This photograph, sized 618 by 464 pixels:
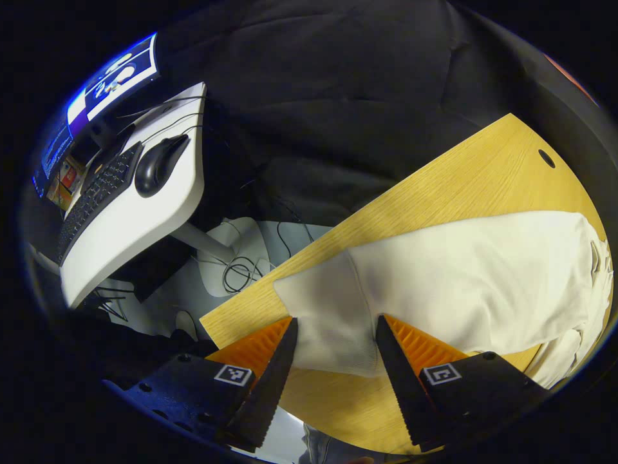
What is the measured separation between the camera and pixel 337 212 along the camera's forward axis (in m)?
1.033

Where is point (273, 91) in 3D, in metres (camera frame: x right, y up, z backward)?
(-0.120, 0.442, -0.443)

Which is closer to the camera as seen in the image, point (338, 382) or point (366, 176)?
point (338, 382)

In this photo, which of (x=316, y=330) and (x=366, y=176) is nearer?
(x=316, y=330)

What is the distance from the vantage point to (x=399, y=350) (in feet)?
0.287

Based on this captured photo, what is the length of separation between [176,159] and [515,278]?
402 mm

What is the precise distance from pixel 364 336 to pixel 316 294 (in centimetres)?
5.2

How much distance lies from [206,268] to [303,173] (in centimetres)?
77.8

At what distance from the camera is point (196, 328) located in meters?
0.965

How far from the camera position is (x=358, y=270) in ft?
0.481

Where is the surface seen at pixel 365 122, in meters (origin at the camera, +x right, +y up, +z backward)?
(0.165, 0.399, -0.550)

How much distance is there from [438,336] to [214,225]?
1.219 m

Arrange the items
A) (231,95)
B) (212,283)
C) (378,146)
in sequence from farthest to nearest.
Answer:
1. (212,283)
2. (378,146)
3. (231,95)

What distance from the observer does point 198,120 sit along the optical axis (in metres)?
0.254

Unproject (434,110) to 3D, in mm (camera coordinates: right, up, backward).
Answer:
(375, 447, -452)

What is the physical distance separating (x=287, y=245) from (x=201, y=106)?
0.865 metres

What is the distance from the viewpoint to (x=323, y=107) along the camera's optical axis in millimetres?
505

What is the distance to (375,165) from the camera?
75.1cm

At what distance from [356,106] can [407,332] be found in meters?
0.634

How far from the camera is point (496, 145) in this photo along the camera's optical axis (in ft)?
0.608

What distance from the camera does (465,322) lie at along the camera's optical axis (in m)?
0.117

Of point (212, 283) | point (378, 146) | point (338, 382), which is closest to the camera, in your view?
point (338, 382)

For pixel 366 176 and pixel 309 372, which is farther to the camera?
pixel 366 176
